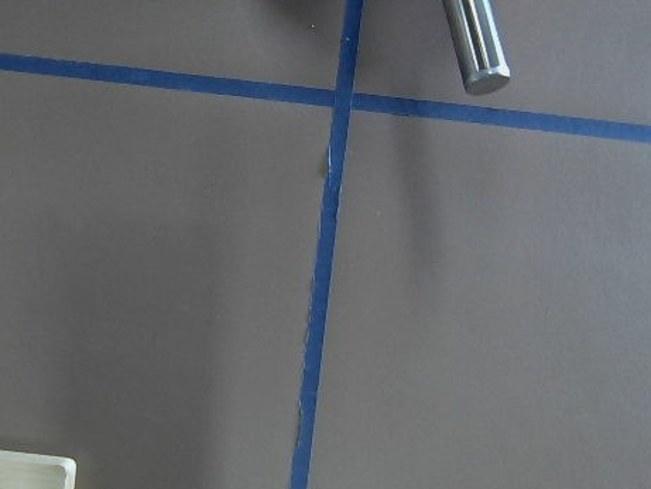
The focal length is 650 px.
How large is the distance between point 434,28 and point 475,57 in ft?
0.42

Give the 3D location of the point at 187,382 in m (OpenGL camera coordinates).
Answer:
(-0.081, -0.081, -0.377)

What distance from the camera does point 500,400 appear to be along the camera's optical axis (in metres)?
0.39

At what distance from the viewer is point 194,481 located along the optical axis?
37.4cm

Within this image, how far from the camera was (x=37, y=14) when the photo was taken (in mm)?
387

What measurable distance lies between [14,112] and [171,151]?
0.10m

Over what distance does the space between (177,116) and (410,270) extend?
0.17 m

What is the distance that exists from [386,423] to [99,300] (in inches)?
7.20

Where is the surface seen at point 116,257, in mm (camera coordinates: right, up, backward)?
(-123, -8, -380)

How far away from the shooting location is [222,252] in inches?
15.09

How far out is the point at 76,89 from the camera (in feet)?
1.26

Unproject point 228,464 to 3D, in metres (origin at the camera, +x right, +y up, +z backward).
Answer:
(-0.057, -0.128, -0.375)

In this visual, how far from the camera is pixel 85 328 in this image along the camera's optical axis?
37.7 centimetres

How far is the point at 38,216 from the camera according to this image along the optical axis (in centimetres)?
38.0

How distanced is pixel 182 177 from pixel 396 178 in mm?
127

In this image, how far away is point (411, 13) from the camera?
39.8 centimetres

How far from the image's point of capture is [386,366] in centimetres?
38.3

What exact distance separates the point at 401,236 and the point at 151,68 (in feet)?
0.59
